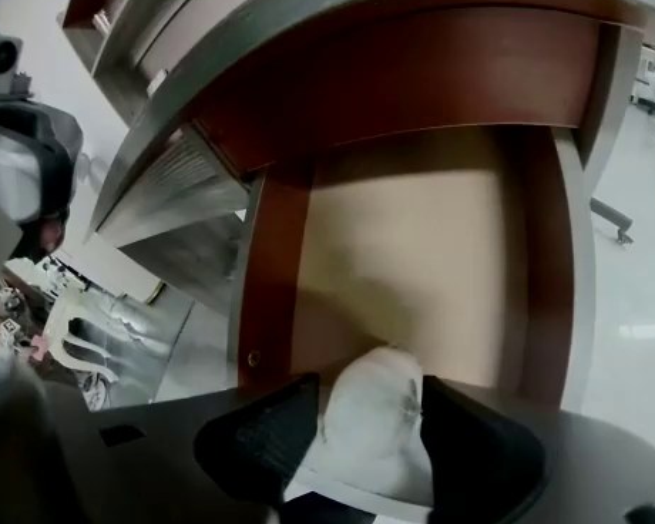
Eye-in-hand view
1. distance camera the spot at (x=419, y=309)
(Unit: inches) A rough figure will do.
5 inches
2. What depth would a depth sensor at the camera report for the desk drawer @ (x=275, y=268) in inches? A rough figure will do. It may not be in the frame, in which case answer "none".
7 inches
